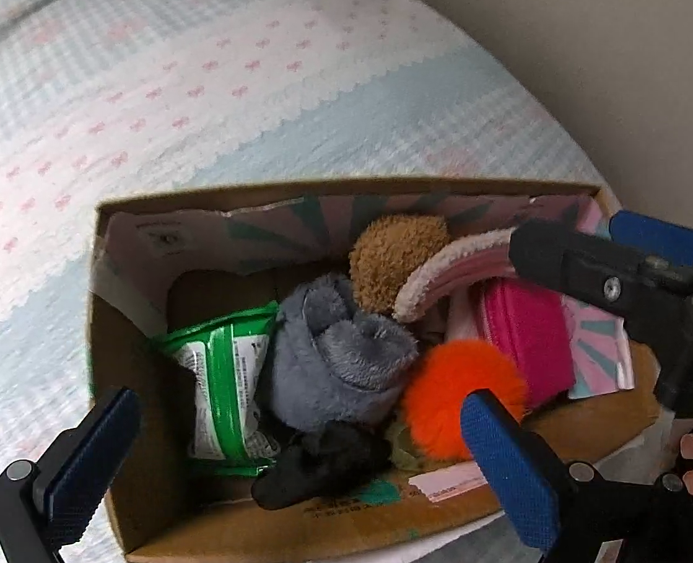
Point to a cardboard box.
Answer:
(203, 541)

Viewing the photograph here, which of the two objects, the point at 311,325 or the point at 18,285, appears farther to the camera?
the point at 18,285

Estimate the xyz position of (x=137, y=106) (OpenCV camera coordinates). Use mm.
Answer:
(-181, -159, 274)

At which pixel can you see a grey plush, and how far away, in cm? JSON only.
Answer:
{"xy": [339, 362], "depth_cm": 16.7}

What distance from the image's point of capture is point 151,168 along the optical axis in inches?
10.24

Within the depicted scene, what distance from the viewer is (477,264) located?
183 mm

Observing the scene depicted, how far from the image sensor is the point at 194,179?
0.27m

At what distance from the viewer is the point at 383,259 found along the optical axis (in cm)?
18.0

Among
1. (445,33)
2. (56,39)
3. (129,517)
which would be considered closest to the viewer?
(129,517)

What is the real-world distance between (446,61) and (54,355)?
493 millimetres

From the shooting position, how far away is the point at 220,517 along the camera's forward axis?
15.8 centimetres

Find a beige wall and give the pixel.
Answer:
[581, 15]

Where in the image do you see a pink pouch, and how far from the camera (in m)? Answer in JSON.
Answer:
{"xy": [525, 337], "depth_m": 0.195}

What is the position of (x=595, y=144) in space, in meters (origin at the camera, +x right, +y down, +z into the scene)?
(0.351, -0.187, 0.419)

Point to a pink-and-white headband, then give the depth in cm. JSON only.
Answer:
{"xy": [451, 269], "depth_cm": 17.7}

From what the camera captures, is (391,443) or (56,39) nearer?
(391,443)

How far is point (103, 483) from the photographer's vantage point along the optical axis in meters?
0.07

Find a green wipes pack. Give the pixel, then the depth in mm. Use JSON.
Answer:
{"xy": [228, 380], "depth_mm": 171}

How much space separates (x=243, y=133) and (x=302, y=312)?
0.607ft

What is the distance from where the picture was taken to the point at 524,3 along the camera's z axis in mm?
363

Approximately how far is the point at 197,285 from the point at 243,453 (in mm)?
104

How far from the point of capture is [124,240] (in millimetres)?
150

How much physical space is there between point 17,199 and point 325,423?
303 millimetres
